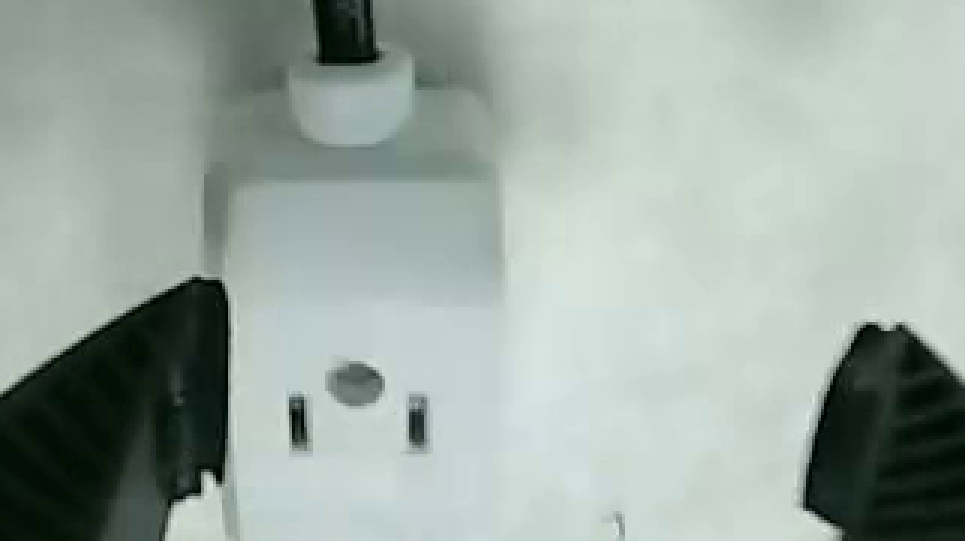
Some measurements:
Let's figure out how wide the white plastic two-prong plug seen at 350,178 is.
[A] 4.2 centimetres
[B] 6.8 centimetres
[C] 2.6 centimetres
C
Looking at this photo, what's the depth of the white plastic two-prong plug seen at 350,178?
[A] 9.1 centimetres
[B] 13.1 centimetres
B
